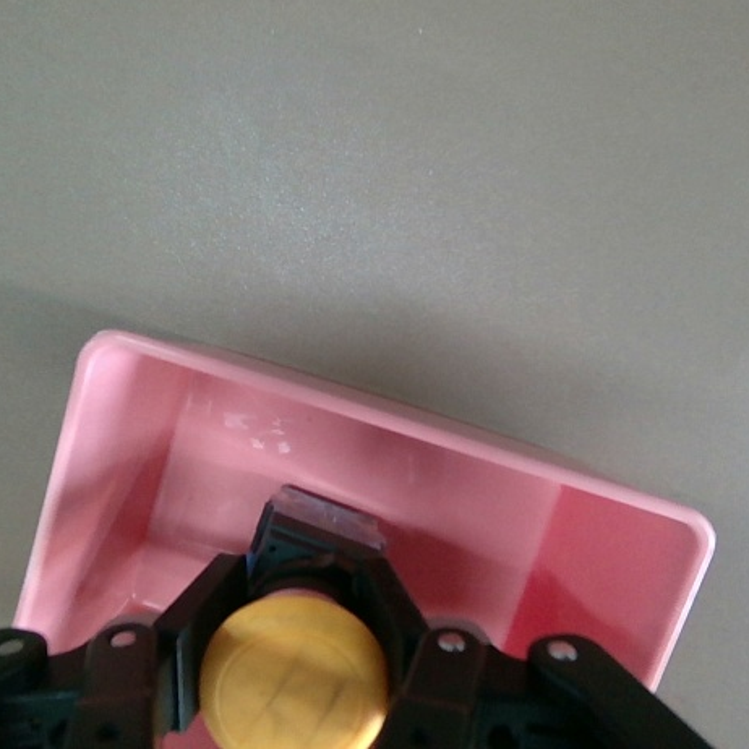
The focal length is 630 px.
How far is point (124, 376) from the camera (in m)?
0.147
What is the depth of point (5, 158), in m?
0.198
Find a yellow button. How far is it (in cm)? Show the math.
Pixel: (295, 668)
Endpoints: (201, 671), (385, 671)
Span in pixels = 385 - 201 = 184 px
Actual span ≈ 3.7 cm
Distance from the camera = focal length × actual span / span in pixels = 630 × 3.7 / 184 = 12.7 cm
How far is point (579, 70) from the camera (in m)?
0.192
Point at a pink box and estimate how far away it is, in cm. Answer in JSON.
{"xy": [514, 542], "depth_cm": 20.7}
